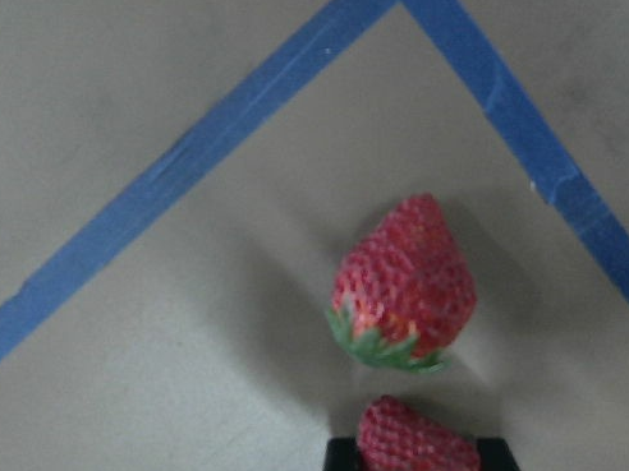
breadth of the small red strawberry located at (404, 299) - 1.3 inches
